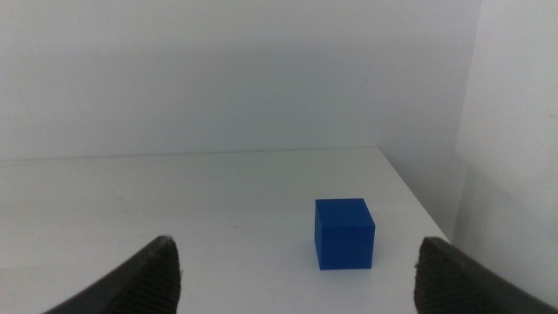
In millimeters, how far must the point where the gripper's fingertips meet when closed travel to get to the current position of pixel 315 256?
294

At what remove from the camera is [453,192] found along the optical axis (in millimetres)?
679

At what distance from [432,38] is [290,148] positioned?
10.95 inches

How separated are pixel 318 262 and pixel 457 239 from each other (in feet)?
1.28

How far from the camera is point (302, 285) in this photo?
365 millimetres

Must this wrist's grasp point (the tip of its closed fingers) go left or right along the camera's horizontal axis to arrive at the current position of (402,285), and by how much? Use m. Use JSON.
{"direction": "right", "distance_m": 0.111}

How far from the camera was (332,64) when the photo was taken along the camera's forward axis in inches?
24.12

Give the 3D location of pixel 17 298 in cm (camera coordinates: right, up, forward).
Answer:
(-23.1, -12.6, 35.5)

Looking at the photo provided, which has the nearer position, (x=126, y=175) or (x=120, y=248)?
(x=120, y=248)

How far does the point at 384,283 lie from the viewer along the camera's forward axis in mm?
366

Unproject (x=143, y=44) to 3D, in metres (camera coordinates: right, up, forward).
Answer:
(-0.194, 0.170, 0.590)

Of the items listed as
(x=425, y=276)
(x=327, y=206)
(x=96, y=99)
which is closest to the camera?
(x=425, y=276)

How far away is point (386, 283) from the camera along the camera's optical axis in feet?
1.20

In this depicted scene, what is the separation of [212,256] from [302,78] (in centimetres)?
33.0

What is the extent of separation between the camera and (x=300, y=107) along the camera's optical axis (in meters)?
0.64

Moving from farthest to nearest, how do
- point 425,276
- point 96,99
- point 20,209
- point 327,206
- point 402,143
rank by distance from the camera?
point 402,143 → point 96,99 → point 20,209 → point 327,206 → point 425,276

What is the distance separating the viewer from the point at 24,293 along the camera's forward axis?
0.36 metres

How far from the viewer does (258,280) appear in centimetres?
37.2

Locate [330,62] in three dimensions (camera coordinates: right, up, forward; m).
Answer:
(0.088, 0.150, 0.611)

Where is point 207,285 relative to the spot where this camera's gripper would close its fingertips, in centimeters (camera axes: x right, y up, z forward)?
(-6.9, -8.5, 24.8)

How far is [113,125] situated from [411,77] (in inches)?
18.99

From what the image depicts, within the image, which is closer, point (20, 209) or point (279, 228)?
point (279, 228)

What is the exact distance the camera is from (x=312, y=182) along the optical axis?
0.56 meters

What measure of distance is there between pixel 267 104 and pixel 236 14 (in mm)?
142

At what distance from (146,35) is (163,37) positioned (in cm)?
2.5

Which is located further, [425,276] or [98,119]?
[98,119]

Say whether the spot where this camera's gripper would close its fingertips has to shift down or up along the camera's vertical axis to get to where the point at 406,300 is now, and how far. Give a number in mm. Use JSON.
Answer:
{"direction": "down", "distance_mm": 91}
